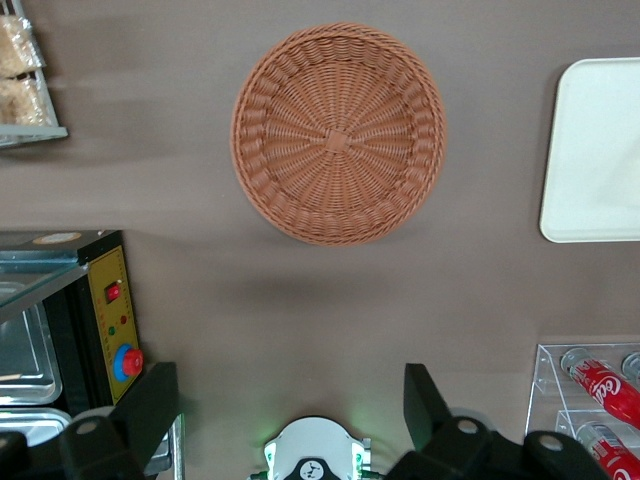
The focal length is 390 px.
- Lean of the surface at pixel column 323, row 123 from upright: 89°
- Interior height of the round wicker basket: 46 mm
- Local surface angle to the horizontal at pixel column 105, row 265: 89°
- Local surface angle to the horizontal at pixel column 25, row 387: 28°
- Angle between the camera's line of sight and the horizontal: 74°
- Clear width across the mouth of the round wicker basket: 275 mm
